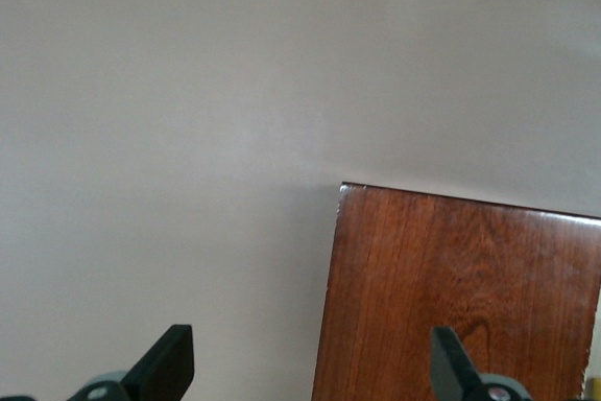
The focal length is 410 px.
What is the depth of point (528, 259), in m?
0.384
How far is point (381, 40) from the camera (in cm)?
62.0
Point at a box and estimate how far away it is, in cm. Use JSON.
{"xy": [458, 315], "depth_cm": 39.7}
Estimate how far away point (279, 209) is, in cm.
65.4
